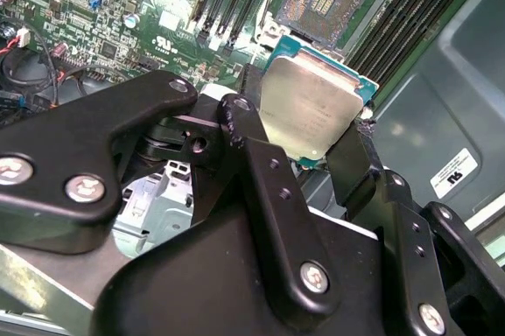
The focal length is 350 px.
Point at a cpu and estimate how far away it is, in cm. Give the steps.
Location: (312, 107)
Edge pixels: (261, 80), (347, 128)
Size in pixels = √((347 - 261)² + (128 - 80)²) = 98 px
Physical size ≈ 4.2 cm
Depth = focal length × physical size / size in pixels = 350 × 4.2 / 98 = 15.0 cm
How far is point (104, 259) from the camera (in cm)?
6.1
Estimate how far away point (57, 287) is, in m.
0.055
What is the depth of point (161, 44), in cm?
27.2
